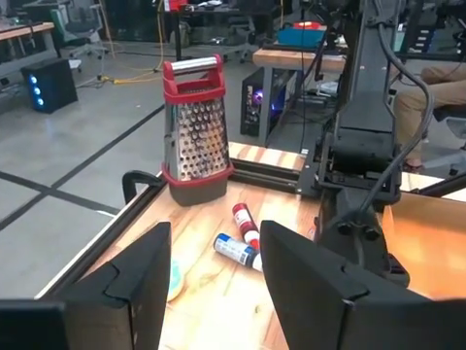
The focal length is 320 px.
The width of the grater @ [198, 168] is 0.12 metres.
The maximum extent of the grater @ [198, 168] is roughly 0.31 metres.
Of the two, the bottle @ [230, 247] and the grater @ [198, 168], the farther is the grater.
